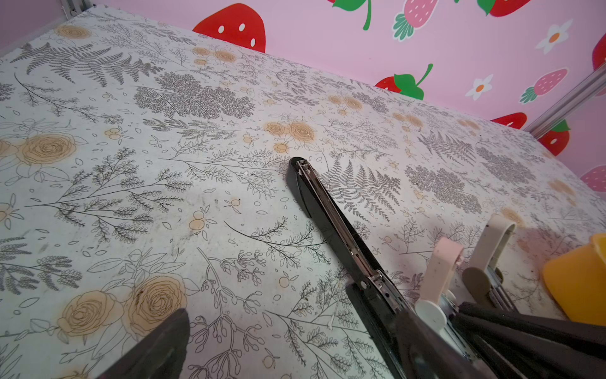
Input: From the jaws, how far left or right is the beige stapler near (491,242) in inches? Round it.
Output: 8 in right
Input: how far the small pink stapler near (441,262) from gripper fingers
Use inches. Round it.
Output: 6 in
Input: Project the fingertip-to-beige stapler near (491,242) vector onto the approach axis: how long is it in inches? Round it.
Output: 4 in
